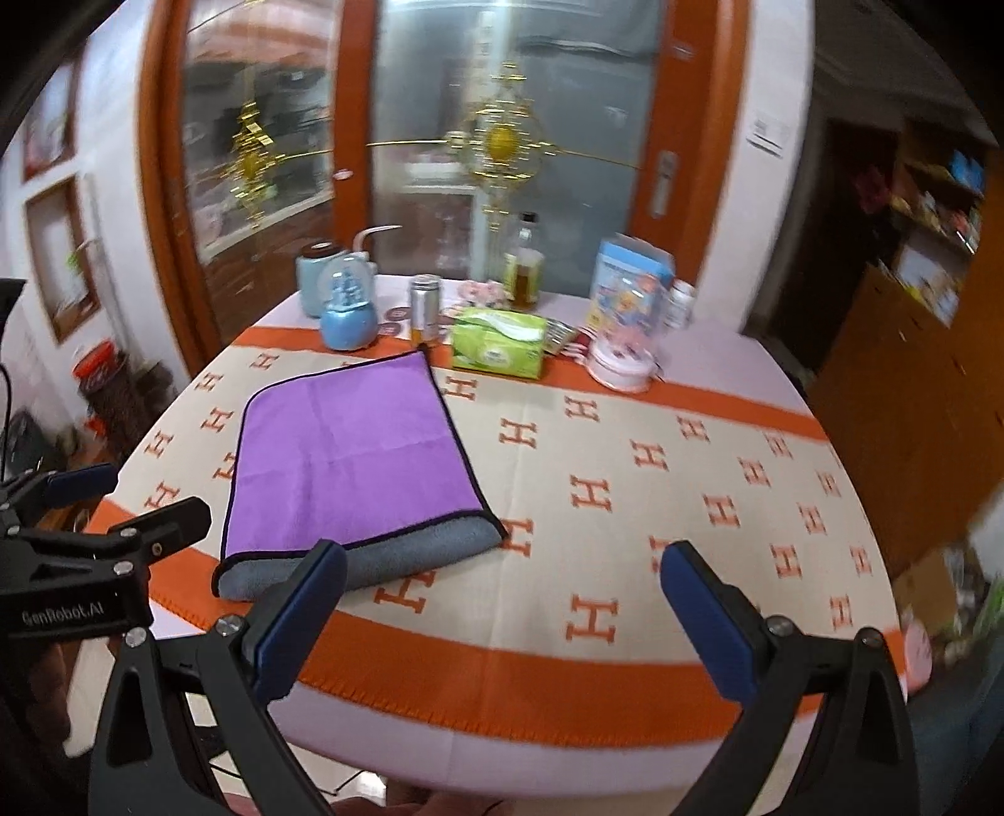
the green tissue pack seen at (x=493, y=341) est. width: 13.3 centimetres.
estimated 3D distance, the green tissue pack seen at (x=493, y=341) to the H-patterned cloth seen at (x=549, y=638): 39.5 centimetres.
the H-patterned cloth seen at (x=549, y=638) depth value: 30.2 centimetres.
